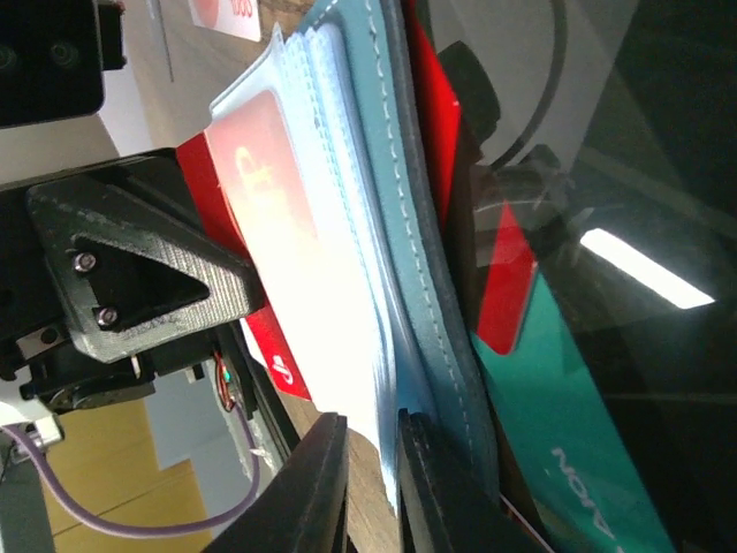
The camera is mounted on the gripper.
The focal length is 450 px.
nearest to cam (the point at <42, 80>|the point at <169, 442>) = The point at <42, 80>.
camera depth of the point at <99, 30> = 6.0 in.
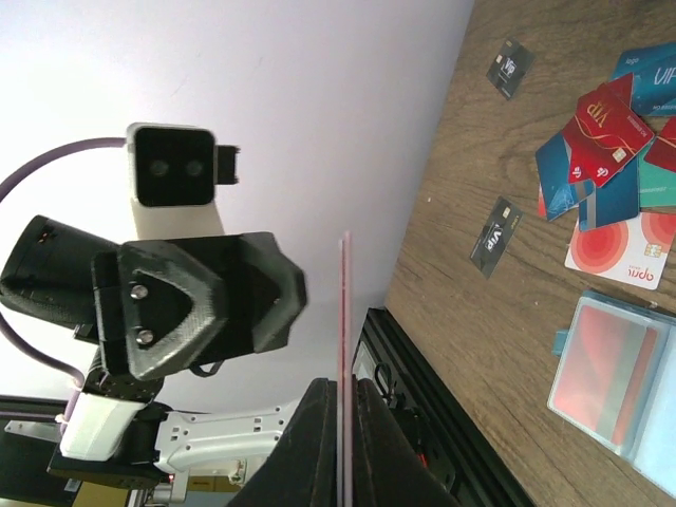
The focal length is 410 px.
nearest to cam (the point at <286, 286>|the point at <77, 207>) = The point at <286, 286>.
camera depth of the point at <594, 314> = 12.1 in.
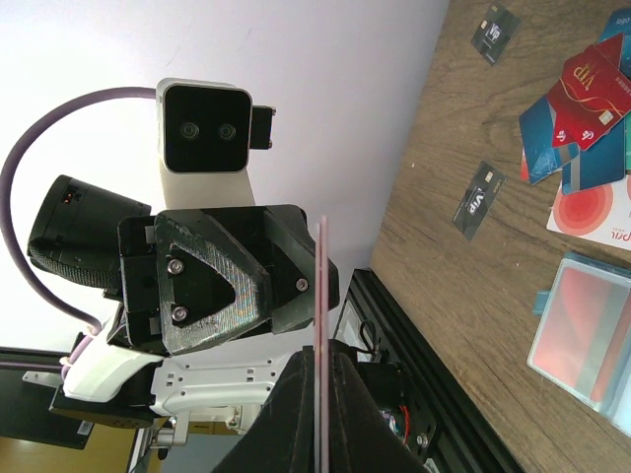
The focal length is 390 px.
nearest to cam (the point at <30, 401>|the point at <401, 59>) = The point at <401, 59>.
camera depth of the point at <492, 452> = 14.5 in.
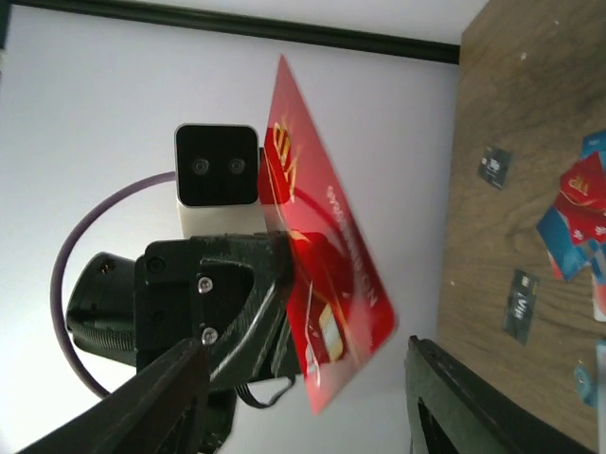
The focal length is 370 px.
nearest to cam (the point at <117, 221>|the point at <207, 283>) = The point at <207, 283>.
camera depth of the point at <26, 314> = 28.6 in.
